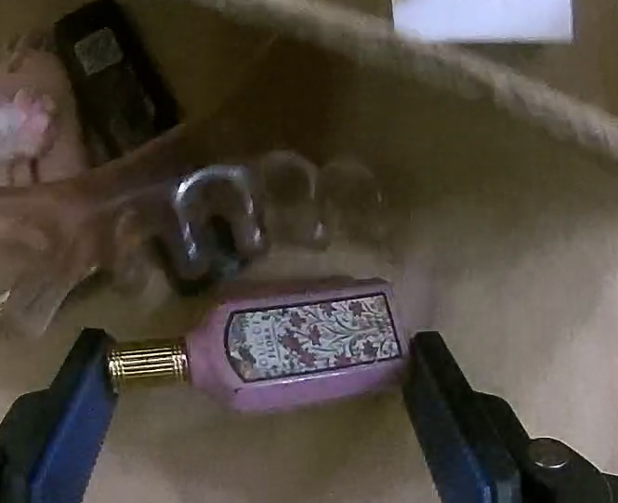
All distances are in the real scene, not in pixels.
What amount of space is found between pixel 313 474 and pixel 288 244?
0.195 ft

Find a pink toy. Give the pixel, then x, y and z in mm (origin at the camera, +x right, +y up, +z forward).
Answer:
(8, 121), at (-74, 31, 125)

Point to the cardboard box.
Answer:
(361,19)

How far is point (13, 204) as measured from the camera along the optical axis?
12.3cm

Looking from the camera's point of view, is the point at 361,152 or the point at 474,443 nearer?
the point at 474,443

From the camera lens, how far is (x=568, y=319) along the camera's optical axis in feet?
0.447

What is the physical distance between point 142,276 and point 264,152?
0.140 ft

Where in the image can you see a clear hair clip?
[120,205]

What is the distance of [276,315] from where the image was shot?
0.114 metres

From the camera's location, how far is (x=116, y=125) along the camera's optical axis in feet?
0.436

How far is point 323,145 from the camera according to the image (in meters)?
0.136

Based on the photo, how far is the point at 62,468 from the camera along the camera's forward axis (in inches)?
3.13

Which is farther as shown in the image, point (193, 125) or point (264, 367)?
point (193, 125)

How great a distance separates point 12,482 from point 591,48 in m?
0.156

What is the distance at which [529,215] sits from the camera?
136 mm

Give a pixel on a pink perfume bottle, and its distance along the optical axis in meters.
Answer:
[306, 344], 0.113 meters

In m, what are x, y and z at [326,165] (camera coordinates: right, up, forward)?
(0.004, 0.020, 0.135)

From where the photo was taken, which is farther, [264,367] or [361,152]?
[361,152]

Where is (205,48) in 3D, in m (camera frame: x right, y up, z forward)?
(-0.026, 0.051, 0.137)

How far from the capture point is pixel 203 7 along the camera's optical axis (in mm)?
136
